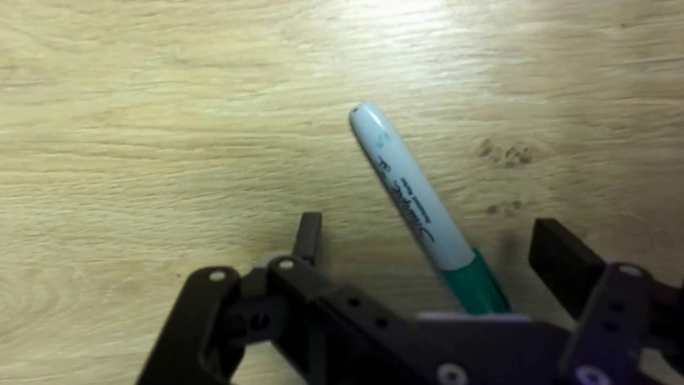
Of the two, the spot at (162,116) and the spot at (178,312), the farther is the spot at (162,116).
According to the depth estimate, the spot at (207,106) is 18.8cm from the camera.
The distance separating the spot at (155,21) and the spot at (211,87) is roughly 3.8cm.
